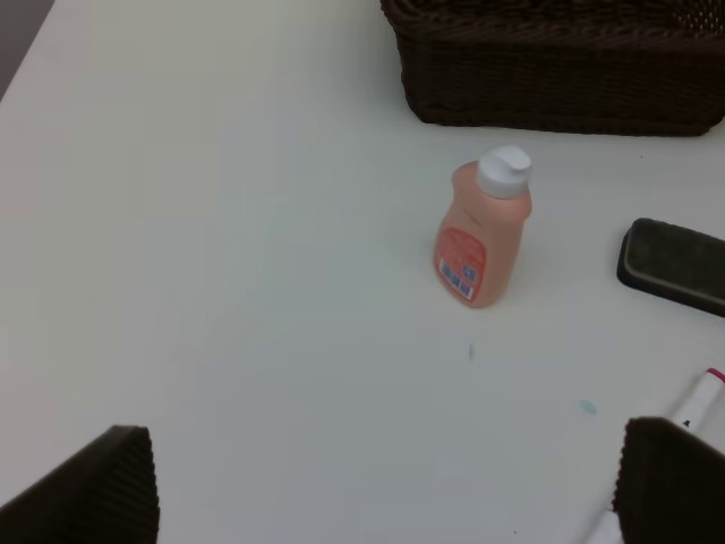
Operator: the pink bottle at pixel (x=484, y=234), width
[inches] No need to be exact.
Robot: 2 in
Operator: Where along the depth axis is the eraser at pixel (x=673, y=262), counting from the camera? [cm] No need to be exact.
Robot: 44 cm
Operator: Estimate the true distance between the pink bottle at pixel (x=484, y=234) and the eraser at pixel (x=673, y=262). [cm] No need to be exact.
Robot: 15 cm
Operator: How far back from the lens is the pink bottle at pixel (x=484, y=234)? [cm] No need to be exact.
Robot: 37 cm
